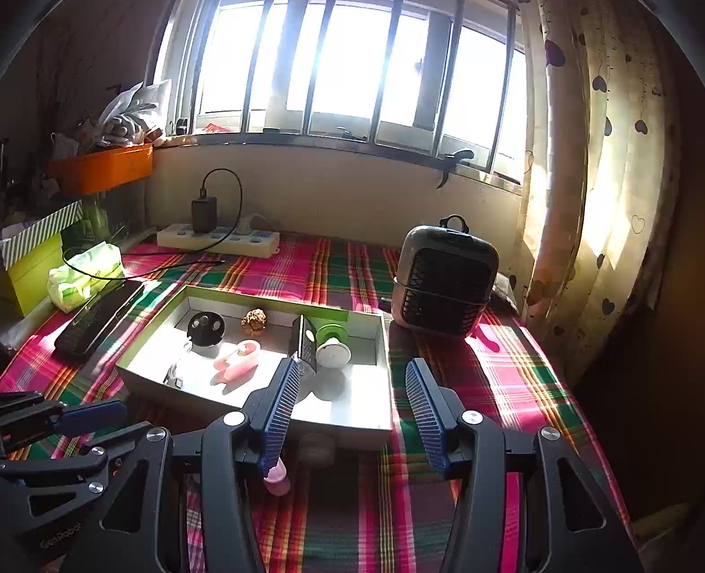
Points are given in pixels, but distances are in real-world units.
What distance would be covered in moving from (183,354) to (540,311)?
541 millimetres

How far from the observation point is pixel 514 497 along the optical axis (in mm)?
153

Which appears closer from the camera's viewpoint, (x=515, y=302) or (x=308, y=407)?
(x=308, y=407)

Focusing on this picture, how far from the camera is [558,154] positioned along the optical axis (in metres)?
0.319

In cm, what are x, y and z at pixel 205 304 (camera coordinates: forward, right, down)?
(30.2, -18.0, 2.1)

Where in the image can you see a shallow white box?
[379, 349]

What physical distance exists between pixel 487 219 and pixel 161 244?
0.722 metres

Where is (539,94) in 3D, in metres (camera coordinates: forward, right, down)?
(0.353, 0.373, -0.387)

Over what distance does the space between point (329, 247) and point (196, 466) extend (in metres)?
0.516

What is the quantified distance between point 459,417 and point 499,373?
0.274 meters

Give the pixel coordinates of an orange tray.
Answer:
(101, 167)

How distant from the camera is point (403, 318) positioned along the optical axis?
33.6 centimetres

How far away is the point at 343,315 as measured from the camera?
12.03 inches

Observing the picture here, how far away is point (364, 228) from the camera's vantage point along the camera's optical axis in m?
0.600

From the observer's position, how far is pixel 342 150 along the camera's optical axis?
52.4 cm

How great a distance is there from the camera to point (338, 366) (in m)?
0.274

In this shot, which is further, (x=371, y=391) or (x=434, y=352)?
(x=434, y=352)

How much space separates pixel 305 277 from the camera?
1.417ft

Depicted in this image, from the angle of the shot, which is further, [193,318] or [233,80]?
[233,80]
